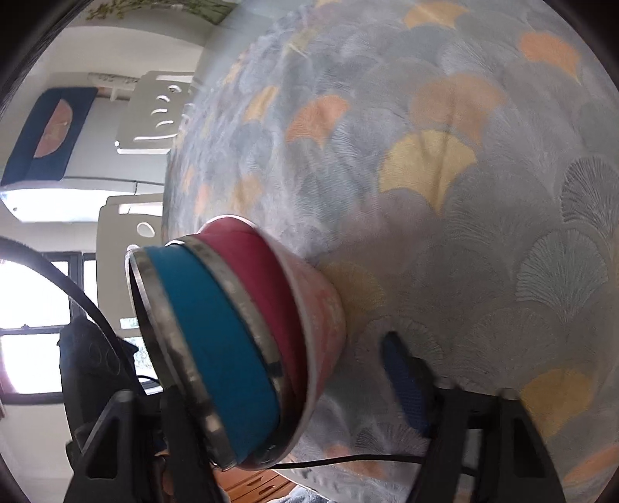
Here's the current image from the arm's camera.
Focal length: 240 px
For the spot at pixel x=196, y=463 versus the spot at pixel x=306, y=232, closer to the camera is the spot at pixel x=196, y=463.
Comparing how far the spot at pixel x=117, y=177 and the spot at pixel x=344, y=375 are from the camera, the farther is the spot at pixel x=117, y=177.
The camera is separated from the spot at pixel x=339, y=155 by 6 inches.
